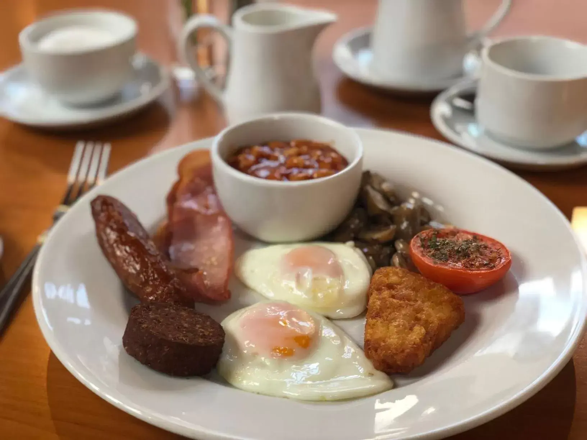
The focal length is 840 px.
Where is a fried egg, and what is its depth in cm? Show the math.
Pixel: (294, 356)
Endpoints: (227, 337), (392, 382)
Span in pixels = sqrt((392 - 227)**2 + (382 - 337)**2) = 171 px
True span ~ 8.8 cm
Depth = focal length * true span / span in pixels = 840 * 8.8 / 171 = 43.2 cm
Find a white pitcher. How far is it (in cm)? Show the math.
Pixel: (264, 60)
Endpoints: (192, 68), (311, 54)
Span in pixels = sqrt((311 - 192)**2 + (68 - 54)**2) = 120 px
True span ~ 8.8 cm
Depth = focal length * true span / span in pixels = 840 * 8.8 / 120 = 61.6 cm
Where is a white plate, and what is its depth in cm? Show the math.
Pixel: (363, 72)
Endpoints: (332, 53), (471, 74)
Span in pixels = sqrt((471 - 332)**2 + (74 - 53)**2) = 141 px
True span ~ 12.1 cm
Depth = focal length * true span / span in pixels = 840 * 12.1 / 141 = 72.1 cm
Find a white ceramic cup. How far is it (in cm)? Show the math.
Pixel: (282, 196)
Endpoints: (214, 183), (361, 174)
Span in pixels = sqrt((361 - 214)**2 + (183 - 174)**2) = 147 px
True span ~ 9.0 cm
Depth = focal length * true span / span in pixels = 840 * 9.0 / 147 = 51.4 cm
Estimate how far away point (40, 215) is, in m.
0.557
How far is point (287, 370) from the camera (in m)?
0.425
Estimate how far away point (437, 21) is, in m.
0.655
